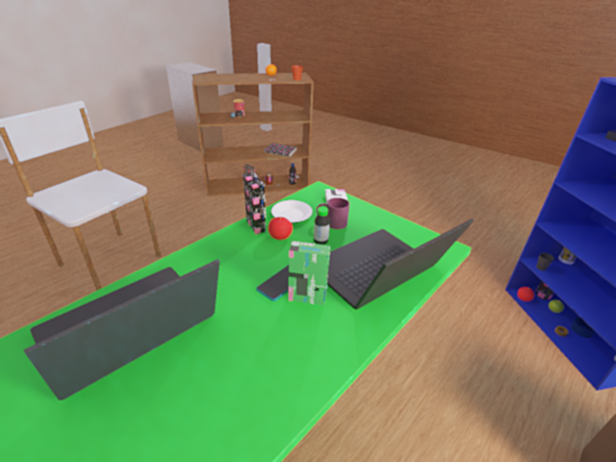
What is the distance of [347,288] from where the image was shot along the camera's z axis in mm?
1029

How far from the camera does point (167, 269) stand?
3.508 ft

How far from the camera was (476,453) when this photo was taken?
1.401m

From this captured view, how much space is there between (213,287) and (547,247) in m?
1.879

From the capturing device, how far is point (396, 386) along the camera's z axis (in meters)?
1.619

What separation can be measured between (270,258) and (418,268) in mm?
429

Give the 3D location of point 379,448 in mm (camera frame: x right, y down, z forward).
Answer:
(268, 810, 1406)

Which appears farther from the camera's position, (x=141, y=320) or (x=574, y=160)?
(x=574, y=160)

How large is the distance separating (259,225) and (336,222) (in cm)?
25.7

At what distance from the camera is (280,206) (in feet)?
4.497

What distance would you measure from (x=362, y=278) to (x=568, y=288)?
134.9 cm

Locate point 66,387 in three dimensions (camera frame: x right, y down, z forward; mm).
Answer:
(-467, 303, 729)

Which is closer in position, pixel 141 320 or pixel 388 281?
pixel 141 320

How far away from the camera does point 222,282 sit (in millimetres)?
1049

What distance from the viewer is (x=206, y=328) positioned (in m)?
0.913

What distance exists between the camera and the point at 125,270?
7.110ft

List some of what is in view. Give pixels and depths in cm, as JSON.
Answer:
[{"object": "laptop", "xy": [120, 327], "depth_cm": 71.3}, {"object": "box", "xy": [308, 272], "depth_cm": 93.4}, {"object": "mug", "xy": [337, 214], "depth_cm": 124.9}, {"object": "plate", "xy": [292, 211], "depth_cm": 136.4}]
